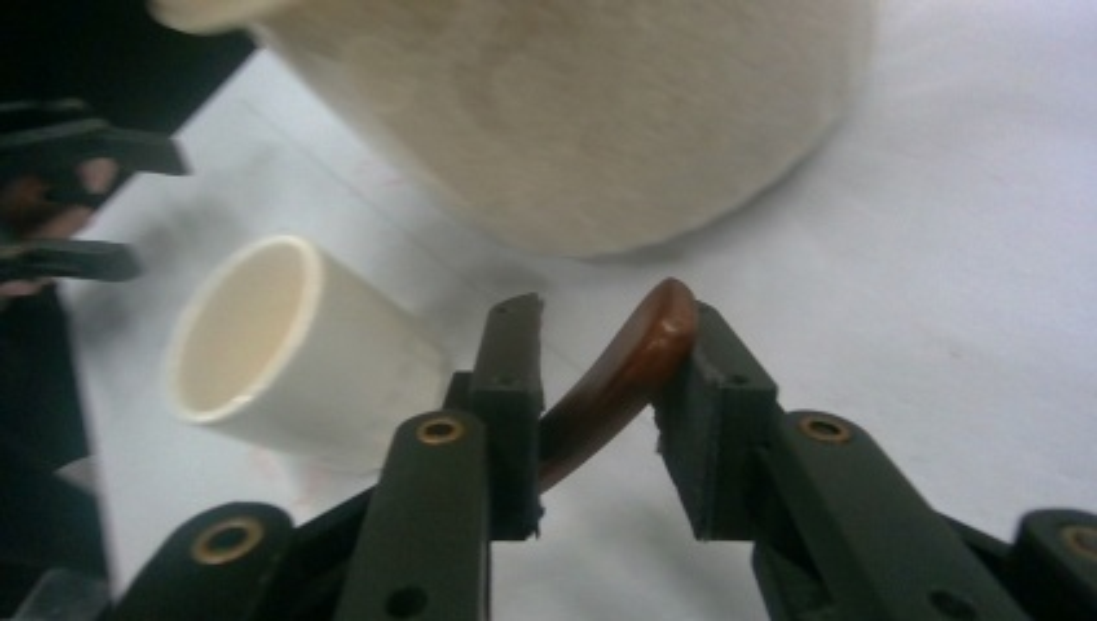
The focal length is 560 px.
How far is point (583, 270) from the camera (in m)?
0.205
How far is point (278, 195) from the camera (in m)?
0.345
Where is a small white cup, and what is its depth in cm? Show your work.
Position in the image: (306, 366)
Opposite edges: (249, 442), (365, 283)
Size in pixels = √((365 − 249)² + (442 − 283)²) = 197 px
Physical size ≈ 5.8 cm
Depth = focal length × physical size / size in pixels = 560 × 5.8 / 197 = 16.5 cm
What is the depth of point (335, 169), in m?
0.328
